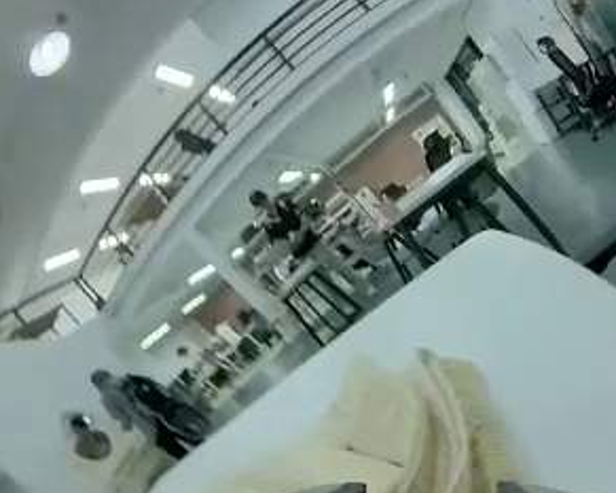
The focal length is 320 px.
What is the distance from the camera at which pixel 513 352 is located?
0.604ft

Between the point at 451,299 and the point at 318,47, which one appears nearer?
the point at 451,299

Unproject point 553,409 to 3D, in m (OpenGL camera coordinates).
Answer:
(0.127, -0.085, -0.121)

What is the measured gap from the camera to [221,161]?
4.898 metres

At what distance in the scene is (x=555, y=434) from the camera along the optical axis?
0.354ft

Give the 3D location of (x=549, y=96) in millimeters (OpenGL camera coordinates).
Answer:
(2961, 2242, -3453)

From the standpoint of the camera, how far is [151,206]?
578.3cm

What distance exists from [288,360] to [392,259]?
285.2cm

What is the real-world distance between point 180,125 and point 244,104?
112.0 cm

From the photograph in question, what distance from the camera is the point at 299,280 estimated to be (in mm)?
3299

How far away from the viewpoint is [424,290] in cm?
42.9

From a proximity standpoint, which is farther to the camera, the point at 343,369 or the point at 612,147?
the point at 612,147

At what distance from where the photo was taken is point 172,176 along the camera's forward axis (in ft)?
18.845

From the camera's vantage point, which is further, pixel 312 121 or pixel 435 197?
pixel 312 121

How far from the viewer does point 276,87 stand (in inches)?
177.47

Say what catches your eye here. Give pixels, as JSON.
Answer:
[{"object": "bunched waist cloth", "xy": [426, 470]}]

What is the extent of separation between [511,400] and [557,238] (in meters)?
2.140

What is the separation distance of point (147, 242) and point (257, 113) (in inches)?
101.55
